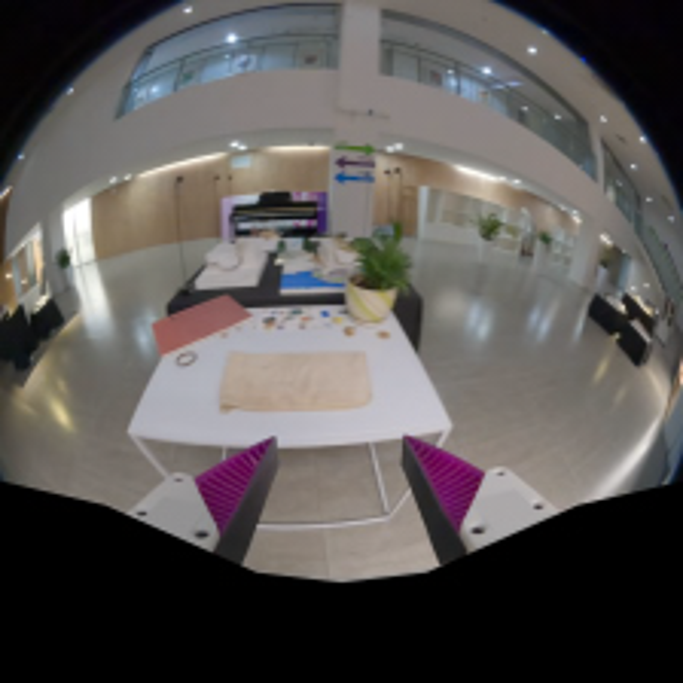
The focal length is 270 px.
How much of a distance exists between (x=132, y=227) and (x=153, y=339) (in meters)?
4.656

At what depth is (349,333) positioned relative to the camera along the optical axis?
2.920ft

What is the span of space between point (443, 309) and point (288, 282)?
2.198m

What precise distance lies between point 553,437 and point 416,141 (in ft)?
14.135

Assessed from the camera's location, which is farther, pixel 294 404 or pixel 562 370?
pixel 562 370

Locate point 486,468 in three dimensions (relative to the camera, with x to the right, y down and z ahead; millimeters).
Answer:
(853, 754, 1273)

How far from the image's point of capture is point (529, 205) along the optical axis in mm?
5503

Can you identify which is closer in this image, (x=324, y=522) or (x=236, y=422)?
(x=236, y=422)

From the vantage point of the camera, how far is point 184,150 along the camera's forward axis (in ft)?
9.802

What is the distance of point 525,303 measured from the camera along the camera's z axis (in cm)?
332.9

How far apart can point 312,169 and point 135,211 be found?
4269 millimetres

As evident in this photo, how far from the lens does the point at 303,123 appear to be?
269.3 cm

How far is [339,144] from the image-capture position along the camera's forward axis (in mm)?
2977

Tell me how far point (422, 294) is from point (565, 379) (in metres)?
2.029

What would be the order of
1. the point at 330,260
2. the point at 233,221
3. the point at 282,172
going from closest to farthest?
the point at 330,260
the point at 233,221
the point at 282,172

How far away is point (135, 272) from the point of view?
3.636m

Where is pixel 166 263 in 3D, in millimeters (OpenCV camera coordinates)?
(-3186, -1391, 3919)

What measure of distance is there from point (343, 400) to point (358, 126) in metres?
3.814

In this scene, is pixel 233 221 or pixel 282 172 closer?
pixel 233 221

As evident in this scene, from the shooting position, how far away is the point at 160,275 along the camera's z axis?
346.1 cm

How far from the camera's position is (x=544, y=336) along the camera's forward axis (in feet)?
8.402

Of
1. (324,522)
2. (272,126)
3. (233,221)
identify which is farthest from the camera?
(233,221)

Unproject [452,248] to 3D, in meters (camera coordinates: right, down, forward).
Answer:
(2.557, -2.121, 5.534)
